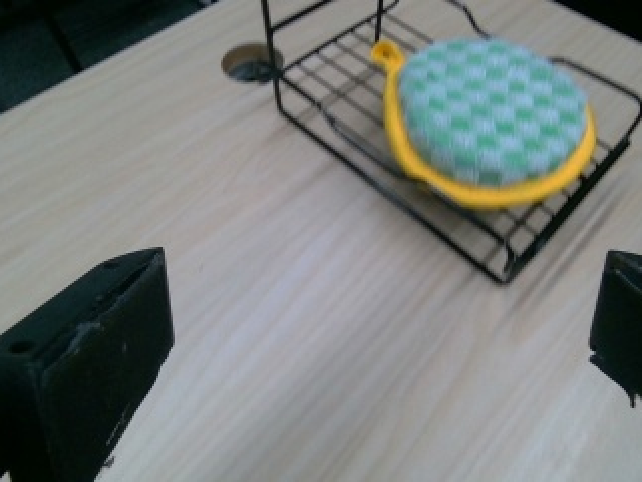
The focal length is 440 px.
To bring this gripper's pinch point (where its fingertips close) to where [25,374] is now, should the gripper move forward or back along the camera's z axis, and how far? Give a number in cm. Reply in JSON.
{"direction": "back", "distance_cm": 5.8}

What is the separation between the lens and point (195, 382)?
223mm

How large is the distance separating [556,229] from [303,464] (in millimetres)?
189

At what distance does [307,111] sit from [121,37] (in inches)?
47.35

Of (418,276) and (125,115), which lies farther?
(125,115)

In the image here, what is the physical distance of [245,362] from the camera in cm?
22.8

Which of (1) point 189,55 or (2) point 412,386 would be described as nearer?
(2) point 412,386

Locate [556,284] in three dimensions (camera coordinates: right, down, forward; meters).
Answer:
(0.138, 0.025, 0.247)

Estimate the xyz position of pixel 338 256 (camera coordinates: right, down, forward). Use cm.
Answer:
(1.0, 0.9, 25.9)

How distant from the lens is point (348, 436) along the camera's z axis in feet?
0.684

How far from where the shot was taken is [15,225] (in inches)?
10.76

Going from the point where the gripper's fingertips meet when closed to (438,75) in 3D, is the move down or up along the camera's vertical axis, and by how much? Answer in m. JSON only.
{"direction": "up", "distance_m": 0.103}

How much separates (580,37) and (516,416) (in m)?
0.328

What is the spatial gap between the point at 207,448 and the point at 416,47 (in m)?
0.325

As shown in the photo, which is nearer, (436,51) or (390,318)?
(390,318)

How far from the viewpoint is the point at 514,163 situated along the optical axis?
0.215 metres

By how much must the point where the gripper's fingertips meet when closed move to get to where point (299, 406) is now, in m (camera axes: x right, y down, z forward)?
(-0.025, 0.074, 0.103)

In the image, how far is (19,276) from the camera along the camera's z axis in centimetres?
25.6

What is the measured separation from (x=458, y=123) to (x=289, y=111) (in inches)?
5.37

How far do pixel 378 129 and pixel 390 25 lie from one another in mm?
123

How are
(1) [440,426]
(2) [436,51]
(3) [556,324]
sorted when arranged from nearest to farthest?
(1) [440,426] < (3) [556,324] < (2) [436,51]

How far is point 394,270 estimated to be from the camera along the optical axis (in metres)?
0.253

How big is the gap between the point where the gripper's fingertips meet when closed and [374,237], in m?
0.153

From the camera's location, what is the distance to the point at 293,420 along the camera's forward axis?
213mm

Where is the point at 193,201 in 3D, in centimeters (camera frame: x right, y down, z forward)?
(-8.0, -2.5, 28.0)

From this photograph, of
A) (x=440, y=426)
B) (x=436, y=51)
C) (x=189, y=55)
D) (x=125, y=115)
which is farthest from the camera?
(x=189, y=55)

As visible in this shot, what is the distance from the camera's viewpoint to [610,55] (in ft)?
1.148
